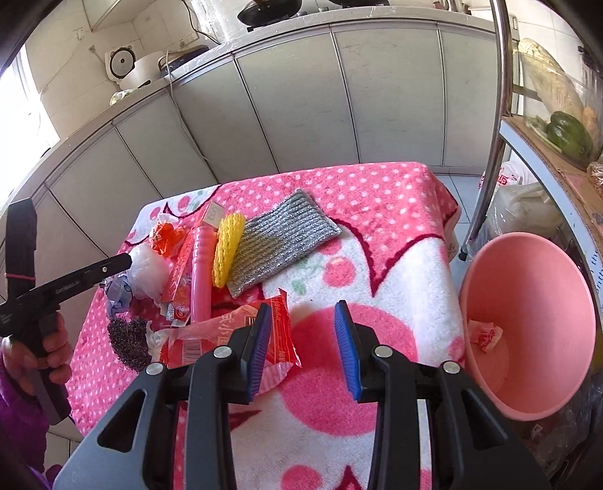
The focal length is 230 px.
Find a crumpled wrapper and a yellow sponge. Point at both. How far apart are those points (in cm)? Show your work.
Crumpled wrapper: at (485, 334), depth ≈ 29.8 cm
Yellow sponge: at (226, 249), depth ≈ 22.0 cm
Difference in the image plane ≈ 43.1 cm
Depth difference = 29.8 - 22.0 = 7.8 cm
Distance = √(difference in the image plane² + depth difference²) = √(43.1² + 7.8²) = 43.8 cm
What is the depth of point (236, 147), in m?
1.034
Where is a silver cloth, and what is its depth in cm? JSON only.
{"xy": [282, 238], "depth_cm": 24.5}
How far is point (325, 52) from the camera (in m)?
0.615
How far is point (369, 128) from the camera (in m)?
0.844
